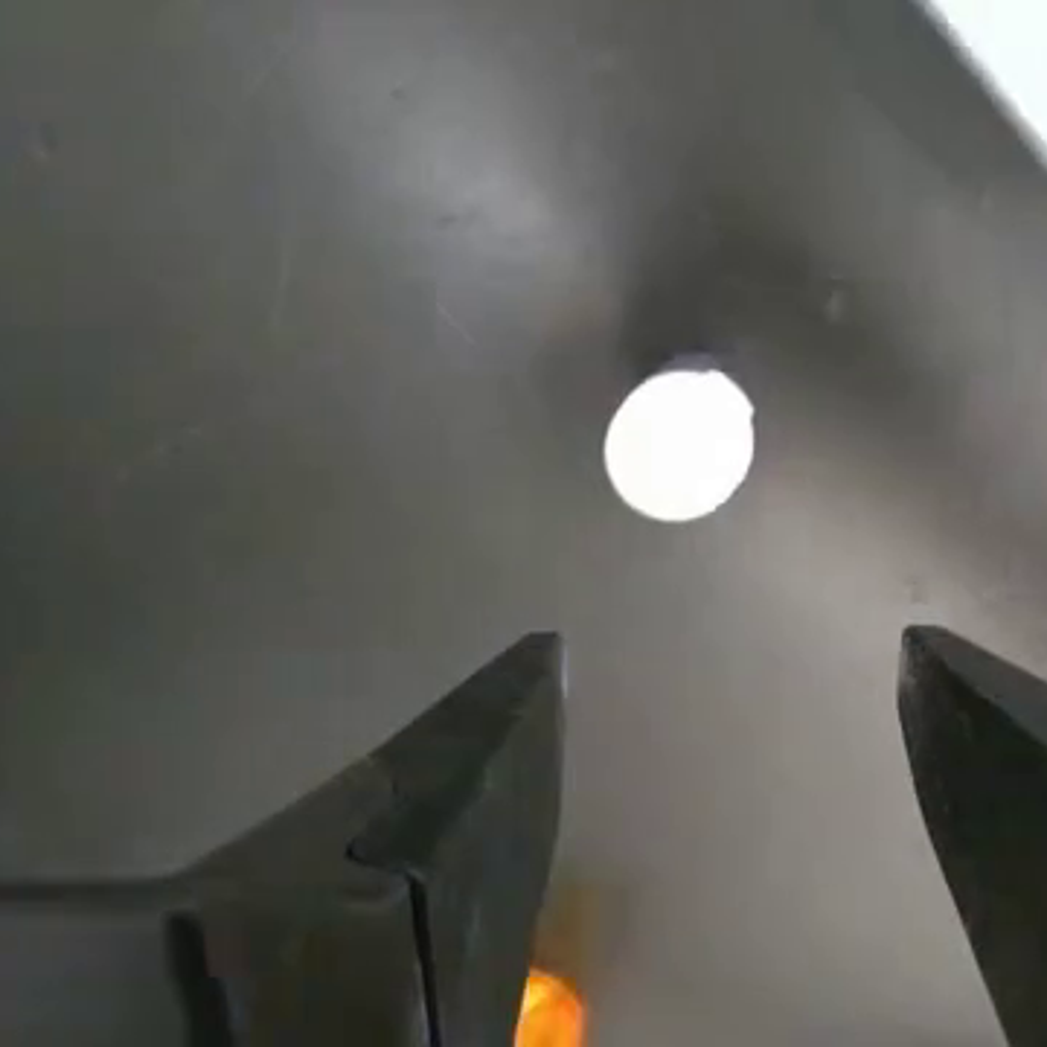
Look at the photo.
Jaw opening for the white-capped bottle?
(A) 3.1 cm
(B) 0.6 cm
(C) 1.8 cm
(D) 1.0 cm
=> A
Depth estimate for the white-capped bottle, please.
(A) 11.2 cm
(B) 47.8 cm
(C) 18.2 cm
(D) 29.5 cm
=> C
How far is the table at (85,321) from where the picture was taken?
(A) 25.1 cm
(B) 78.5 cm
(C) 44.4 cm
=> A
